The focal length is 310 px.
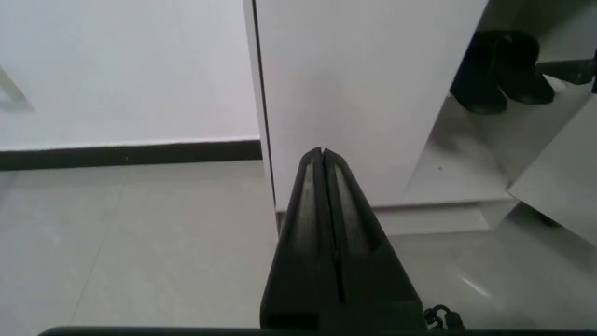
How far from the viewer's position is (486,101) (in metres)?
0.376

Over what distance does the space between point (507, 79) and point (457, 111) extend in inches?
8.77

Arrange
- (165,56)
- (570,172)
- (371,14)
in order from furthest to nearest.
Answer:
(165,56), (570,172), (371,14)

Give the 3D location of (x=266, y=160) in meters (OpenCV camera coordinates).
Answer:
(-0.037, -0.016, 0.398)

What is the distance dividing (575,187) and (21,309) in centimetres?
90.2

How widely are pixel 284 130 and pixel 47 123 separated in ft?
1.809

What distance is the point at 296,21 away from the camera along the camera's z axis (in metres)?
0.269

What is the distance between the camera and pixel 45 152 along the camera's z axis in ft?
2.140

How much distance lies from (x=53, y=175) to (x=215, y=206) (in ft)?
1.281

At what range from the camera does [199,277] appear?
21.65 inches

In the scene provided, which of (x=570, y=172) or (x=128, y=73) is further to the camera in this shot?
(x=128, y=73)

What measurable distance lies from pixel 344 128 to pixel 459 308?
40.4cm

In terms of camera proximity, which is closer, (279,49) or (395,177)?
(279,49)

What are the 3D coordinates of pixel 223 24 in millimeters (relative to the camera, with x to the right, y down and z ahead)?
(-115, -239, 490)

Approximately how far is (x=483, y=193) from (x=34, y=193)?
2.959 ft

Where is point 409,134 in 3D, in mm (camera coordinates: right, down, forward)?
(147, -47, 383)

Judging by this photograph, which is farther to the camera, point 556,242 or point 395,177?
point 556,242

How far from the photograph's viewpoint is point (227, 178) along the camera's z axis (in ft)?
2.203

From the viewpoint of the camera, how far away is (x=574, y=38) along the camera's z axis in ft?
1.286

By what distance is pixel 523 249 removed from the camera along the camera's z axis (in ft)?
1.946

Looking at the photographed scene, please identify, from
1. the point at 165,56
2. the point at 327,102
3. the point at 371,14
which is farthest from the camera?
the point at 165,56

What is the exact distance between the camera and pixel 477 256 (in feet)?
1.916

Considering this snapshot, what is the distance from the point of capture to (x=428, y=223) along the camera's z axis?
61.4cm
